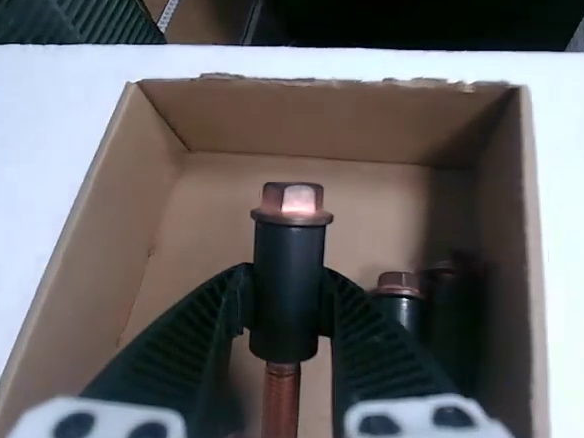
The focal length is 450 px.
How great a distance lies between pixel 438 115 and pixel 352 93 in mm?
35

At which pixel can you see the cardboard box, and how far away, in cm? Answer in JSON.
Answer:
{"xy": [321, 125], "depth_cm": 19.3}

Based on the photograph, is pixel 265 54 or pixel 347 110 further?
pixel 265 54

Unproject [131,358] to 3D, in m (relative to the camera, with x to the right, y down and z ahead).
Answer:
(-0.032, 0.028, 0.093)

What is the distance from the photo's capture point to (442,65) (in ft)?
0.775

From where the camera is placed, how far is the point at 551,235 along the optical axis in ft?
0.601

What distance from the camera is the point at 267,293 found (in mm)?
121

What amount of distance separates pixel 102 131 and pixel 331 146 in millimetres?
139

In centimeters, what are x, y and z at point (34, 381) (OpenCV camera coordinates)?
(-8.4, 5.3, 15.0)

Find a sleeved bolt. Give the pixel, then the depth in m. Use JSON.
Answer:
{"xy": [287, 249], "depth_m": 0.118}

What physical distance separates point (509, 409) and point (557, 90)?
6.31 inches

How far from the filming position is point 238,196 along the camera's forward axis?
0.217m

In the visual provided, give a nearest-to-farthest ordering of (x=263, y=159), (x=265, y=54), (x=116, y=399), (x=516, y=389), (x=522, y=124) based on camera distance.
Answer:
(x=116, y=399) → (x=516, y=389) → (x=522, y=124) → (x=263, y=159) → (x=265, y=54)

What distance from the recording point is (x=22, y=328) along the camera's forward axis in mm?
149

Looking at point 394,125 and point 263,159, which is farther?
point 263,159

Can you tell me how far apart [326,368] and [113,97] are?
20.3 cm

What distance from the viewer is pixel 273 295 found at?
120 mm

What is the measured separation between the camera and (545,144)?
20.2cm

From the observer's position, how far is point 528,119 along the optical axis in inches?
5.86
